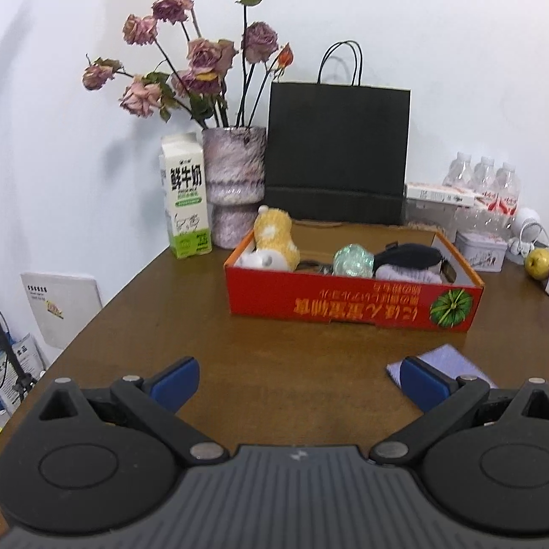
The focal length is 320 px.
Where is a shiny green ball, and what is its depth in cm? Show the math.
Pixel: (353, 261)
Edge pixels: (333, 258), (373, 262)
Span in the image = sqrt((373 - 333)^2 + (262 - 258)^2) = 40 px
Physical span: about 5.6 cm
Depth = focal length * physical span / span in the image = 320 * 5.6 / 40 = 44.8 cm
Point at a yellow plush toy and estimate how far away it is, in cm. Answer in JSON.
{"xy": [276, 235], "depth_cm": 45.2}
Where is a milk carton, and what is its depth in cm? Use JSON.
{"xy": [186, 199], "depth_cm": 53.4}
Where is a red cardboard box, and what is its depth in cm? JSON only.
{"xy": [351, 297], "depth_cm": 37.4}
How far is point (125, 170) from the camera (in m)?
0.668
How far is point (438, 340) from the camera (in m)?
0.368
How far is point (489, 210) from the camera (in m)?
0.596
